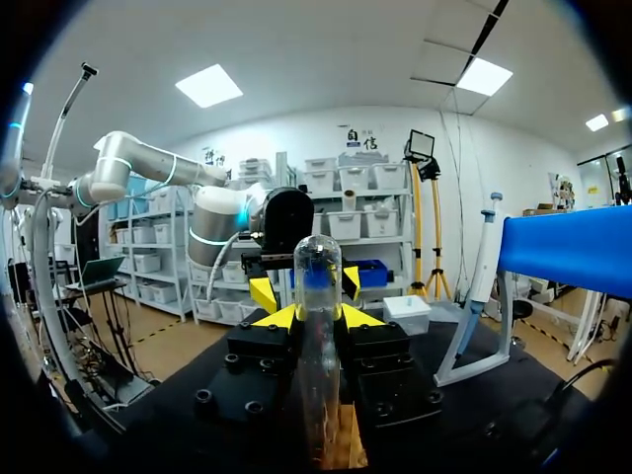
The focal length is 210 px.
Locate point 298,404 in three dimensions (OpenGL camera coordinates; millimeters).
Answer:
(-33, -267, -238)

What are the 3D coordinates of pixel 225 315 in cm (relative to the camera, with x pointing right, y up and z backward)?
(-99.5, -88.5, -190.5)

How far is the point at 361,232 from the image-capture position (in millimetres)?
1843

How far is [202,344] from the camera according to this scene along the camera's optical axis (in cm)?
155.6

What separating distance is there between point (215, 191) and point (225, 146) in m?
2.673

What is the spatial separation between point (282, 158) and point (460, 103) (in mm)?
2418

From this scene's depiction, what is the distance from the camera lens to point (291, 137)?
94.51 inches

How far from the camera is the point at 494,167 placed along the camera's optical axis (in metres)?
2.047

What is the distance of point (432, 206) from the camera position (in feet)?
7.043

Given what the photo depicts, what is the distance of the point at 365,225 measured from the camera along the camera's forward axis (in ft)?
5.941

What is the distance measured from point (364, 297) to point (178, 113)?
3253mm

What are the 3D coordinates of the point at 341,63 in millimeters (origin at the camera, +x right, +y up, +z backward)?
(205, 1639, -1546)

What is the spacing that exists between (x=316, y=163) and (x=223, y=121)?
5.514 feet

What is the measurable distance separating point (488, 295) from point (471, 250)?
8.263 feet

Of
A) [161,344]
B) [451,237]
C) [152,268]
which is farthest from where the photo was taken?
[152,268]

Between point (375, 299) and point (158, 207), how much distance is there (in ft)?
9.434

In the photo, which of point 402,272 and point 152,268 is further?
point 152,268

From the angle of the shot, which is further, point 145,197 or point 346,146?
point 145,197

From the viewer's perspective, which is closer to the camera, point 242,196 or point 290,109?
point 242,196

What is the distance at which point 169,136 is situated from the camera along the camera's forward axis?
242.7 centimetres

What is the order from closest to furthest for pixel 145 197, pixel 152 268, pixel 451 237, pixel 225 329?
pixel 225 329 → pixel 451 237 → pixel 152 268 → pixel 145 197

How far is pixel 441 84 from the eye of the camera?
1636 mm

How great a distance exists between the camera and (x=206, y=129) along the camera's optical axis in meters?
2.534
